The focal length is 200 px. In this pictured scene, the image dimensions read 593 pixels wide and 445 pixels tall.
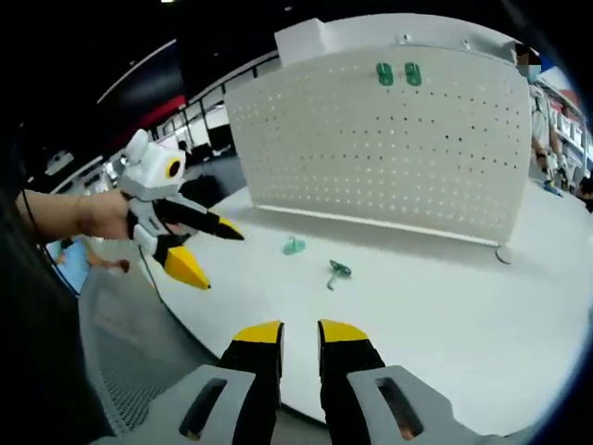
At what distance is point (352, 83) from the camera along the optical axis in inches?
10.92

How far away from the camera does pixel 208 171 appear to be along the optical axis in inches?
99.76

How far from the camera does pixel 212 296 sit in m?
0.326

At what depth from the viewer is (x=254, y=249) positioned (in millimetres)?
428

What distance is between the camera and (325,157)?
39.9 centimetres

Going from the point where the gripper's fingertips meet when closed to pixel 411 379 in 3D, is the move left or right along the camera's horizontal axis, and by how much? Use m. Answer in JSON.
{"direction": "right", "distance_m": 0.028}

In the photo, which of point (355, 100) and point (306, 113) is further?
point (306, 113)

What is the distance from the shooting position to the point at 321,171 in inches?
16.64

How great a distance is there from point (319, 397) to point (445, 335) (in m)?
0.179

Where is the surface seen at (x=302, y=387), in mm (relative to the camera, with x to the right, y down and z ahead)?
(3, 184, 175)

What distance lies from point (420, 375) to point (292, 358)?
163 millimetres

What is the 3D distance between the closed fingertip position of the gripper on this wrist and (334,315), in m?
0.151

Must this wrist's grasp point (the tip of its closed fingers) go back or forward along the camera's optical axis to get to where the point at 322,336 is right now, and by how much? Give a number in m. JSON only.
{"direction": "back", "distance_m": 0.040}

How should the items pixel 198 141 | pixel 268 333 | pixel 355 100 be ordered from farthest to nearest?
1. pixel 198 141
2. pixel 355 100
3. pixel 268 333

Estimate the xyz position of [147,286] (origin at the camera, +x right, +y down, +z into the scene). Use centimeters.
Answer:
(-38.4, 14.3, 37.2)

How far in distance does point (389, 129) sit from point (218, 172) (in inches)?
103.08

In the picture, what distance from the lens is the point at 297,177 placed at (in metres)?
0.468

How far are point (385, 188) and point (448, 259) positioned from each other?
18.9cm

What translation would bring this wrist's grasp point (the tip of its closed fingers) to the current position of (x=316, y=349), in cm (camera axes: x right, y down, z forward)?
(1.0, 9.9, 8.9)

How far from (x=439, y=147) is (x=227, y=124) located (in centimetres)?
326.3

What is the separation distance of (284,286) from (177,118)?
258.39 inches

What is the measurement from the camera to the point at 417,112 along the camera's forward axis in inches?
9.77

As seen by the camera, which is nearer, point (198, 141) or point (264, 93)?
point (264, 93)

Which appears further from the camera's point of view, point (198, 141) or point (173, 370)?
point (198, 141)

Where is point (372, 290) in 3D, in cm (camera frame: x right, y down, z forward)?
(11.3, 9.5, 27.8)

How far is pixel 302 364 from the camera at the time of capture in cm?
20.1

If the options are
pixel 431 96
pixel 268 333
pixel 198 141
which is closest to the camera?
pixel 268 333
